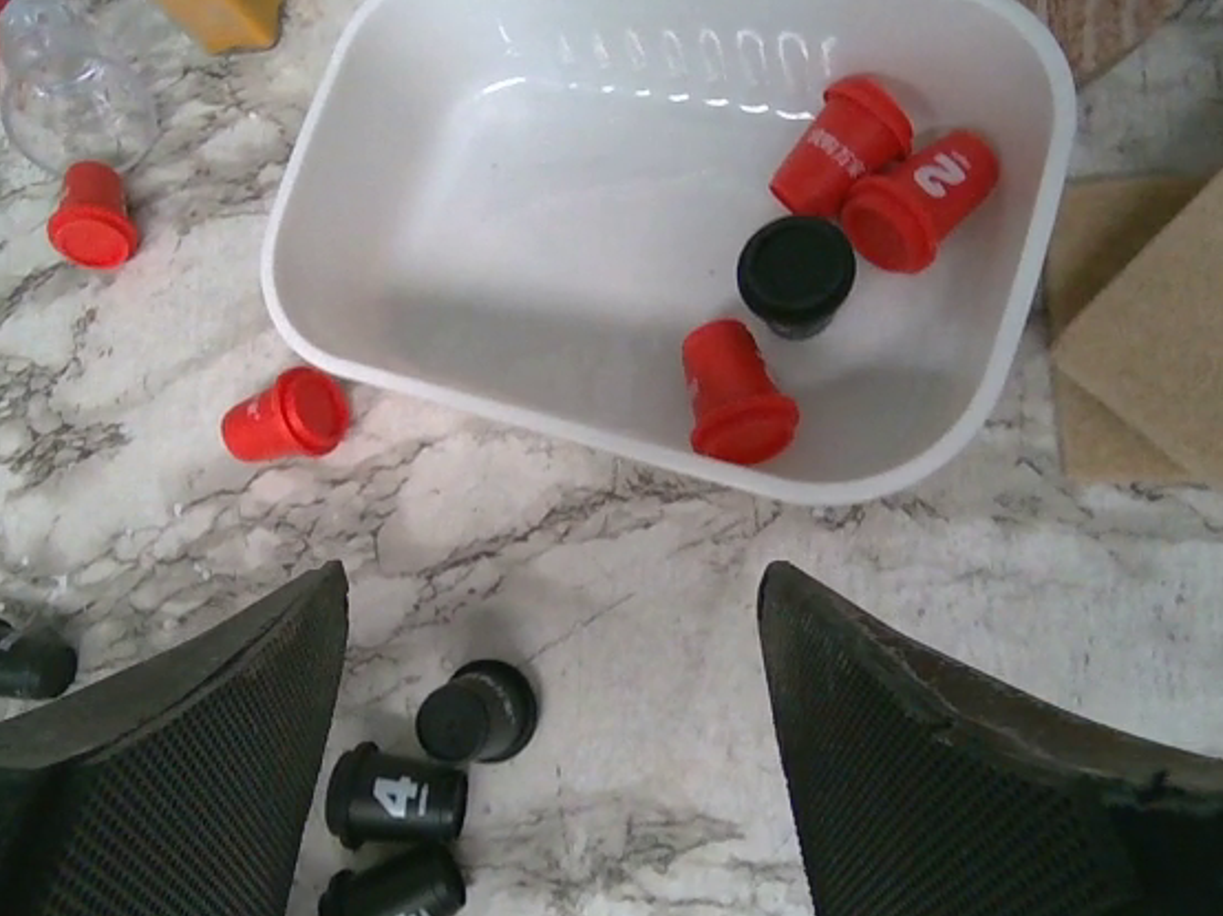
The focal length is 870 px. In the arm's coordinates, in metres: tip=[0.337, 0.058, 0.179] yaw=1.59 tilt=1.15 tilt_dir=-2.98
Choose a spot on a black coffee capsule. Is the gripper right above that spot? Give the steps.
Black coffee capsule: at (380, 795)
Where the gripper would land: (692, 650)
Gap right in the picture ≈ -0.103 m
Gap up in the picture ≈ -0.049 m
Picture right, in the arm's axes = (cos(yaw), sin(yaw)) = (cos(1.59), sin(1.59)) = (-0.019, 1.000)
Picture up, in the arm's axes = (-sin(yaw), cos(yaw)) = (-1.000, -0.019)
Move = gap right · picture right + gap up · picture up = -0.103 · (-0.019, 1.000) + (-0.049) · (-1.000, -0.019) = (0.051, -0.102) m
Goal = tip + move = (0.337, 0.058) + (0.051, -0.102) = (0.388, -0.044) m
Length of the move = √(0.051² + (-0.102)²) = 0.114 m
Lined up (within 0.02 m)? 0.114 ≥ 0.02, so no
